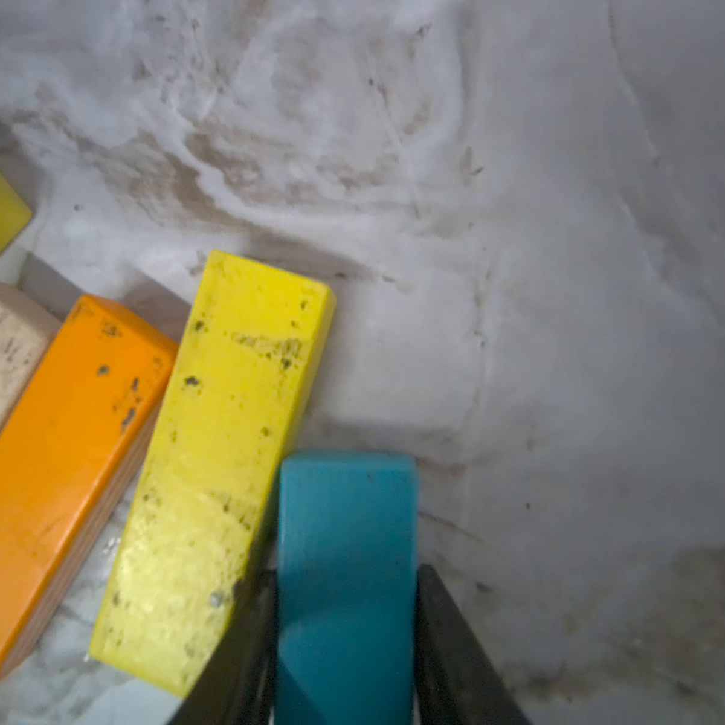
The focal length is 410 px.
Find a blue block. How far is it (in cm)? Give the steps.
Location: (344, 502)
Edge pixels: (276, 587), (415, 590)
Apparent size = √((415 - 276)² + (590 - 587)²) = 139 px
Physical size ≈ 2.8 cm
Depth = focal length × physical size / apparent size = 410 × 2.8 / 139 = 8.3 cm
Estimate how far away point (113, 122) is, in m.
0.112
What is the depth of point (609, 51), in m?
0.099
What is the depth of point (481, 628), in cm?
9.5
